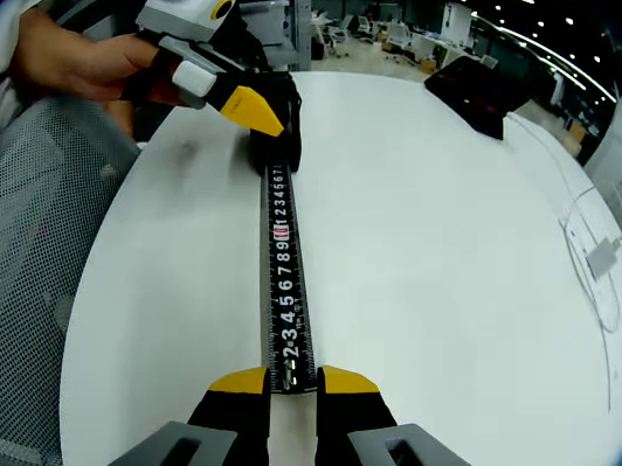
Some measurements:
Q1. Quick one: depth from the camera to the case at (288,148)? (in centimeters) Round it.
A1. approximately 21cm

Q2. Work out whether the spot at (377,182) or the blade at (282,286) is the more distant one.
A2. the spot at (377,182)

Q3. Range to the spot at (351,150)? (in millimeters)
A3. approximately 256mm

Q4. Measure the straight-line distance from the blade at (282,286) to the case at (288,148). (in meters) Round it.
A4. approximately 0.13m

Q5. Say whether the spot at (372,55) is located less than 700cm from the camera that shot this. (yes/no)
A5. yes

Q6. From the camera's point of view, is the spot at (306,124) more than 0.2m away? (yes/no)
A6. yes

